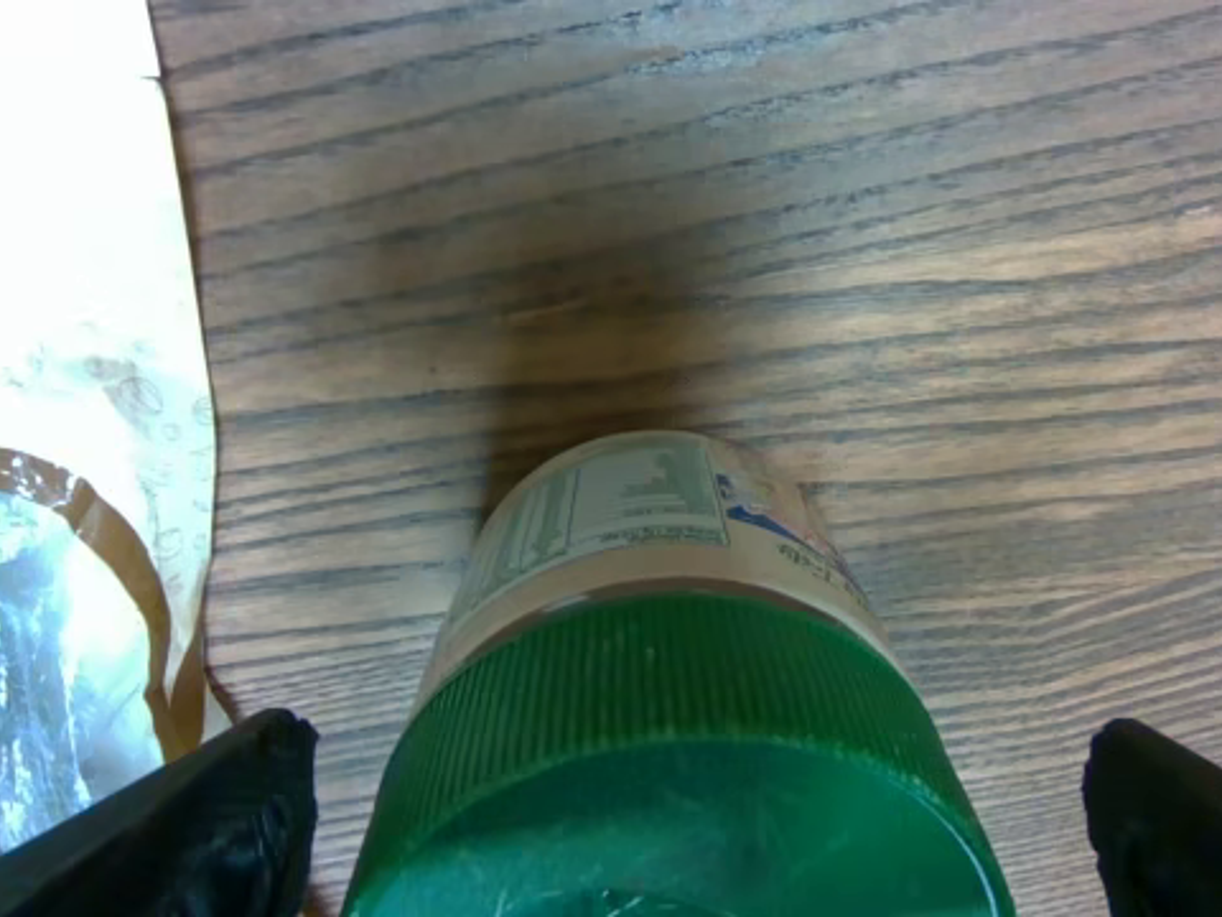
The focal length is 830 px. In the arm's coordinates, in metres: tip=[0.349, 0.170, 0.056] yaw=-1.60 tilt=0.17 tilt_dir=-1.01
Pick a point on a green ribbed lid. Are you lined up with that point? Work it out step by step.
Green ribbed lid: at (678, 762)
Spot straight below the gripper: (671, 536)
Error right in the image ≈ -0.005 m
Error up in the image ≈ 0.017 m, after correcting for the viewing angle (in raw pixels, the point is below the landing spot)
Image right, in the arm's axes = (cos(yaw), sin(yaw)) = (cos(-1.60), sin(-1.60)) = (-0.029, -1.000)
Image up, in the arm's axes = (-sin(yaw), cos(yaw)) = (1.000, -0.029)
Move = error right * image right + error up * image up = -0.005 * (-0.029, -1.000) + 0.017 * (1.000, -0.029) = (0.017, 0.005) m
New position = tip + move = (0.349, 0.170) + (0.017, 0.005) = (0.366, 0.175) m
Length of the move = sqrt(0.017^2 + 0.005^2) = 0.018 m
Lined up (within 0.02 m)? 0.018 < 0.02, so yes
